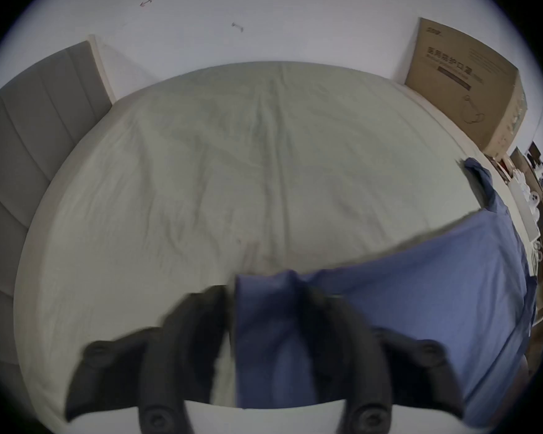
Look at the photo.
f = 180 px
Along the optical axis, what's the offset from point column 308, row 273 to point column 395, row 102? (Unit: inches) No need to be exact. Number only.
=> 9
Along the optical axis, what's the offset from point column 210, row 261 to point column 307, row 172? (Unit: inches) No need to be exact. Number only.
=> 2
Along the optical axis, what's the offset from point column 297, row 321 to point column 182, row 106? (Unit: inches) No need to be exact. Number only.
=> 7
What depth would a depth sensor at the camera report for point column 128, row 115? (Unit: inches) No need to be exact. Number only.
=> 11
How far apart, point to point, are point column 307, row 172 and point column 308, row 273? (Unit: inches) No need to be exact. Number only.
=> 4
